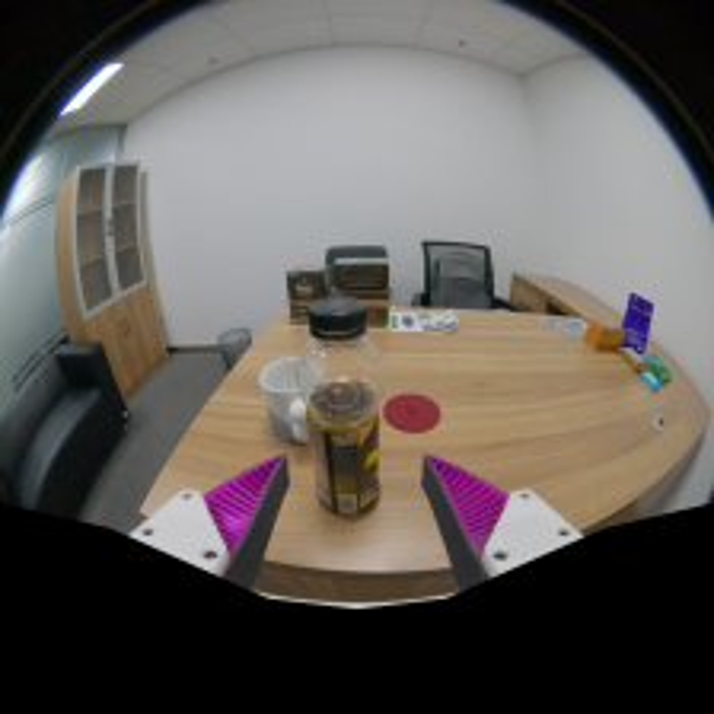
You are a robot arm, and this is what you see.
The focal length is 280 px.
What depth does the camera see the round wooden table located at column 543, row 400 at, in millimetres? Close to 427 mm.
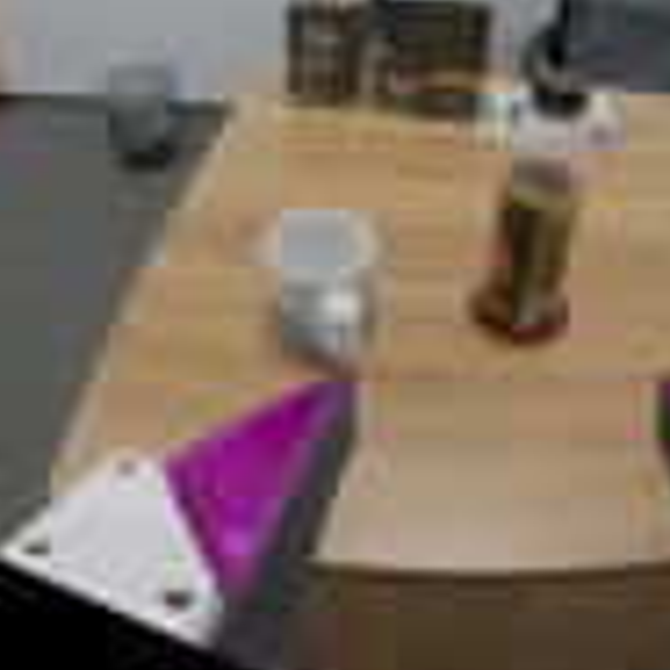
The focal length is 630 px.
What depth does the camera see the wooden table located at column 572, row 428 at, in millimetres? Close to 464 mm.
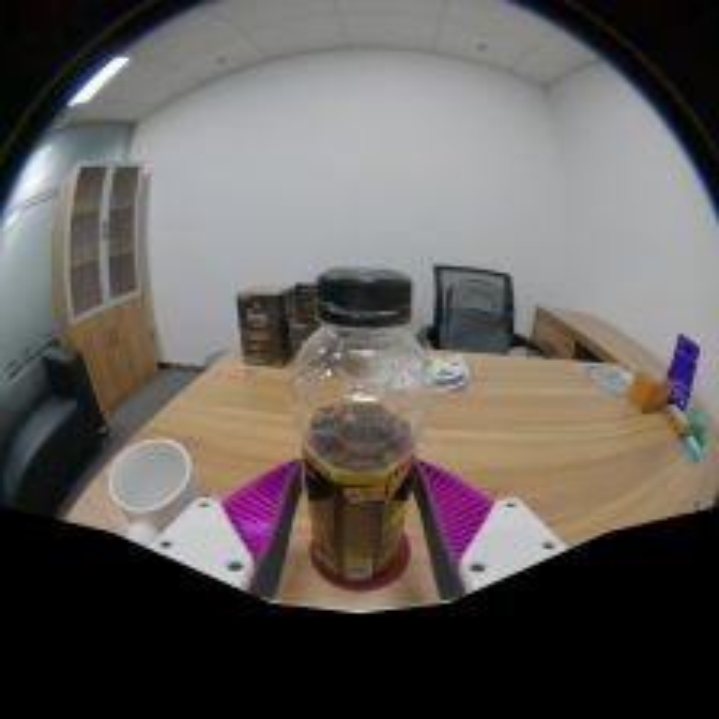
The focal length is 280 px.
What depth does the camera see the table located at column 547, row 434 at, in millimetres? Close to 347 mm.
